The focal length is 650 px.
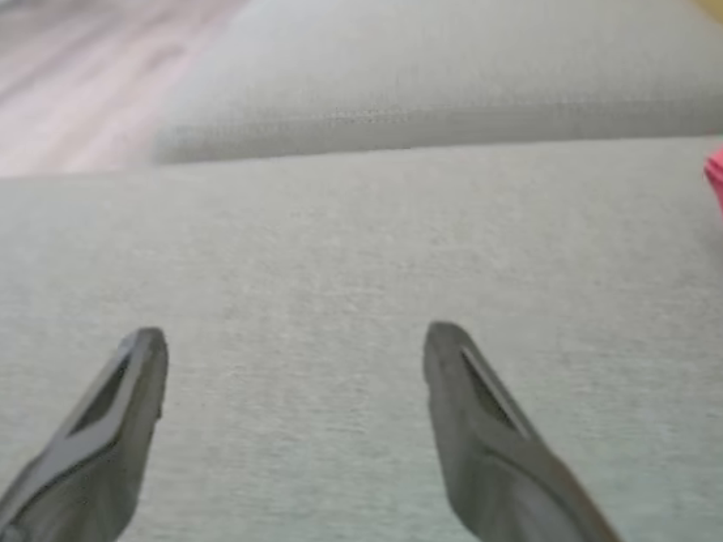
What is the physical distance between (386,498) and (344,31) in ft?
1.81

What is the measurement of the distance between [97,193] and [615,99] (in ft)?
1.29

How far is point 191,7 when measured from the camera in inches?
95.93

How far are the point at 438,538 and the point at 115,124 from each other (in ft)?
5.02

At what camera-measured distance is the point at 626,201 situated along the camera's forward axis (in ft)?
1.03

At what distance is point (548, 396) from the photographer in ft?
0.69

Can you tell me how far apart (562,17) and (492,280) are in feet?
1.46

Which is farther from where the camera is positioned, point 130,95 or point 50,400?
point 130,95

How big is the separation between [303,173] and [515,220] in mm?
129

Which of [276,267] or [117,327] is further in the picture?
[276,267]

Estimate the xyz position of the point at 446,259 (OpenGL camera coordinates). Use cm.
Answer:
(3.5, 0.5, -27.5)

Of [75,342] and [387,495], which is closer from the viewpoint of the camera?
[387,495]

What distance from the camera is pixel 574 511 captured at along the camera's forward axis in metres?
0.07

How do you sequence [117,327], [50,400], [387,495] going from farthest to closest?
[117,327] > [50,400] > [387,495]

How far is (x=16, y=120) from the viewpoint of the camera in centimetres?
159.4

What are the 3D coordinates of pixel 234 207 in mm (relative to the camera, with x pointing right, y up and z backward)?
(-67, 34, -336)

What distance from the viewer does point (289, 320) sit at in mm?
246

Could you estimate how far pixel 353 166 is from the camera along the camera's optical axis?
1.226 feet

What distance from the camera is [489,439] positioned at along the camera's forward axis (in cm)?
8.4

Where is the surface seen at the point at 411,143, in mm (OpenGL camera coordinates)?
(40, 105, -543)

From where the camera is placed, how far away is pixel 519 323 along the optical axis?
9.42 inches

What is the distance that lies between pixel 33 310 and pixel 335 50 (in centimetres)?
43.2

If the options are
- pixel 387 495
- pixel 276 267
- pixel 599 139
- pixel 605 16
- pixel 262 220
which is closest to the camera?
pixel 387 495
